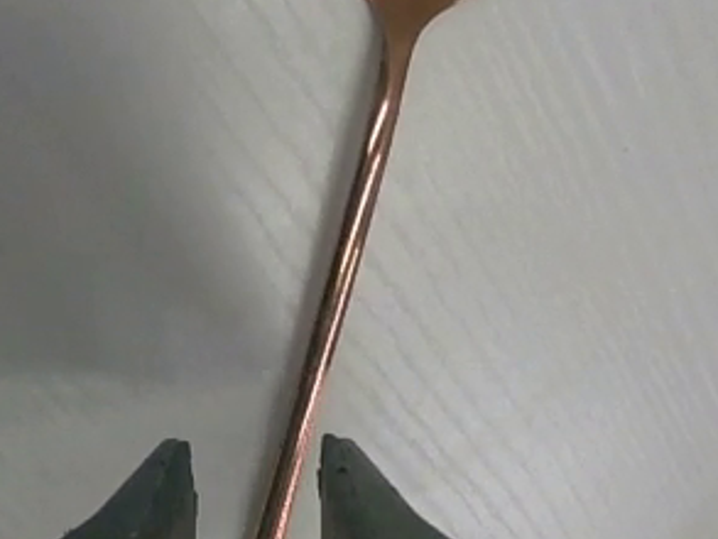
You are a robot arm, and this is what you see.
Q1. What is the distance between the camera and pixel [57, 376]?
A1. about 154 millimeters

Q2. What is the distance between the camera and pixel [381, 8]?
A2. about 145 millimeters

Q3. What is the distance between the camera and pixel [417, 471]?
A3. about 185 millimeters

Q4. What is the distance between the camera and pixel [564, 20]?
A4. about 157 millimeters

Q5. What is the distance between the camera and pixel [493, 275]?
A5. about 172 millimeters

